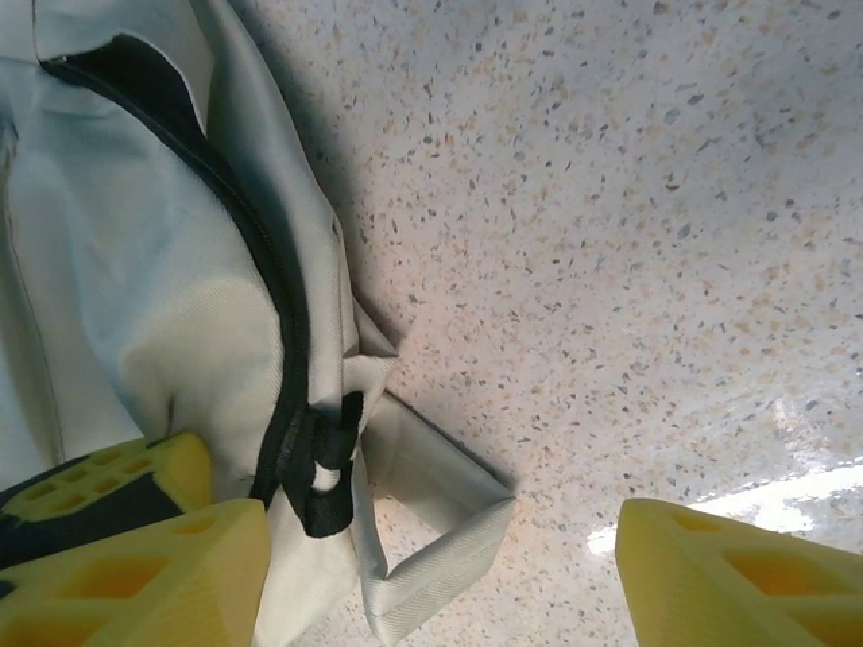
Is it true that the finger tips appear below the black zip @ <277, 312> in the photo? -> yes
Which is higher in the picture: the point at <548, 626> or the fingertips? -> the fingertips
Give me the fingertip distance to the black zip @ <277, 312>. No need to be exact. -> 4 in
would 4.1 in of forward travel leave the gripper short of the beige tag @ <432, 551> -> no
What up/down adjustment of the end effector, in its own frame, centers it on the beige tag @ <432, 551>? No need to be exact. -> down: 3 in
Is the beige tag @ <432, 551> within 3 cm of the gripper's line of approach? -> no
